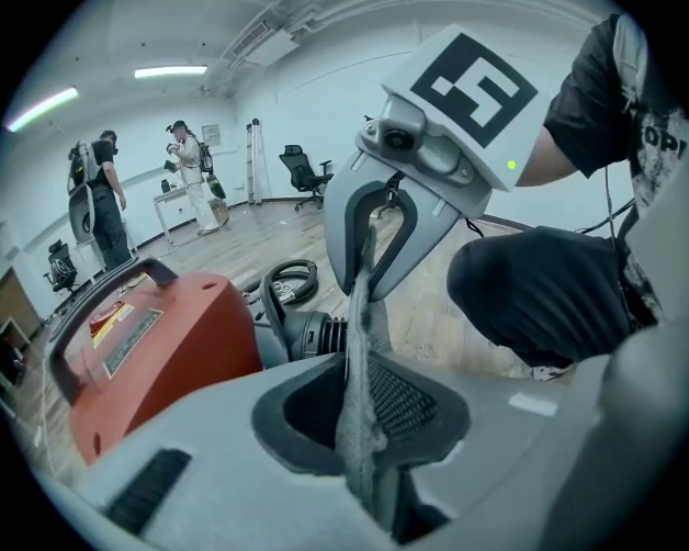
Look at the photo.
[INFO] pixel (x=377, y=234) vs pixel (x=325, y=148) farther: pixel (x=325, y=148)
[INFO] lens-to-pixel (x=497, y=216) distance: 1.57 m
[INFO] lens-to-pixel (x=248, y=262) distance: 1.18 m
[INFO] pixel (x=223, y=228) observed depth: 2.18 m
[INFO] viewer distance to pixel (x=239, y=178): 3.85 m
